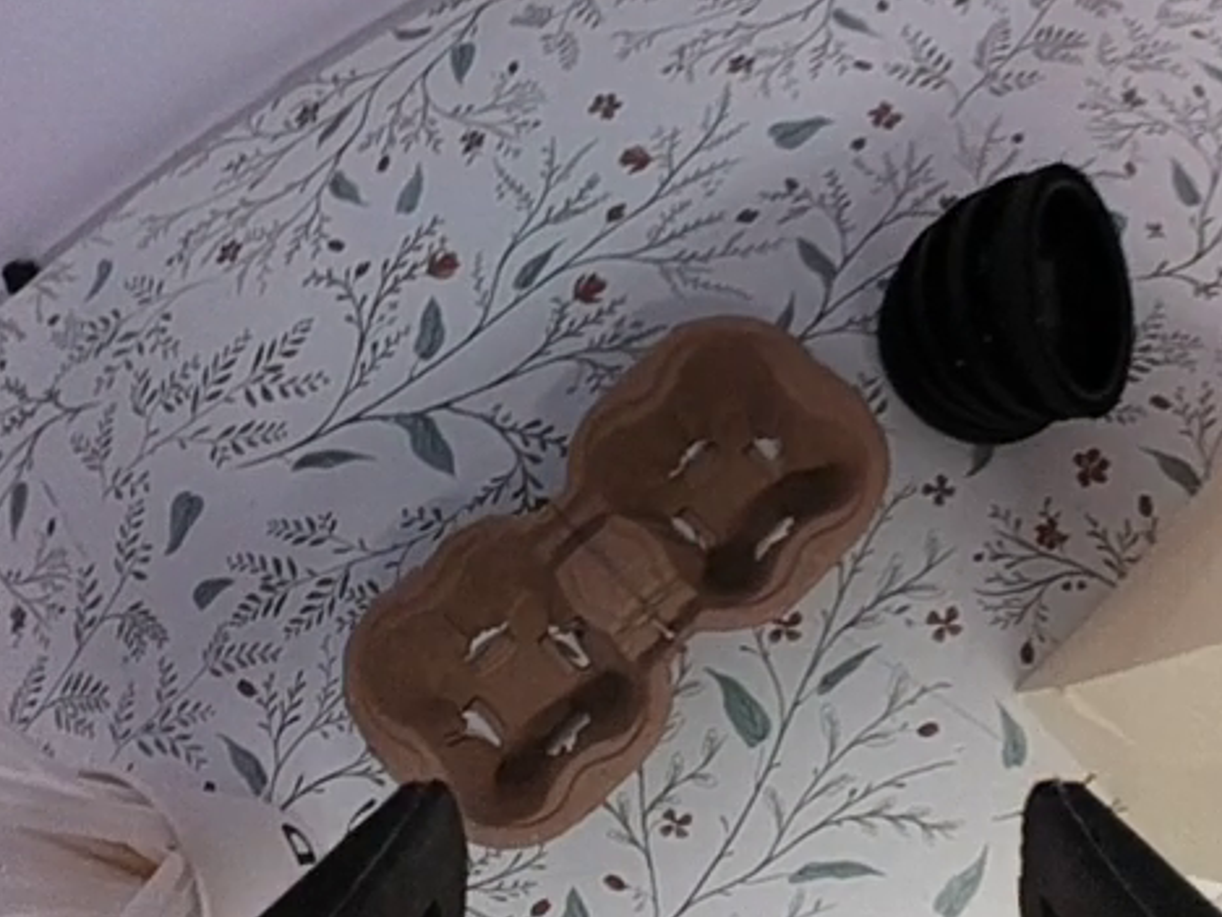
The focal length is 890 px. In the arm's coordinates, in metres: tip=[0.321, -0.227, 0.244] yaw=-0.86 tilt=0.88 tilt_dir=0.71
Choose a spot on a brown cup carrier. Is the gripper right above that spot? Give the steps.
Brown cup carrier: pixel (620, 578)
Where the gripper would land: (745, 788)
Gap right in the picture ≈ -0.042 m
Gap up in the picture ≈ 0.073 m
Picture right, in the arm's axes = (cos(yaw), sin(yaw)) = (cos(-0.86), sin(-0.86)) = (0.652, -0.758)
Picture up, in the arm's axes = (-sin(yaw), cos(yaw)) = (0.758, 0.652)
Move = gap right × picture right + gap up × picture up = -0.042 × (0.652, -0.758) + 0.073 × (0.758, 0.652) = (0.028, 0.079) m
New position = tip + move = (0.321, -0.227) + (0.028, 0.079) = (0.349, -0.148) m
Length of the move = √(0.028² + 0.079²) = 0.084 m
Lined up (within 0.02 m)? 0.084 ≥ 0.02, so no
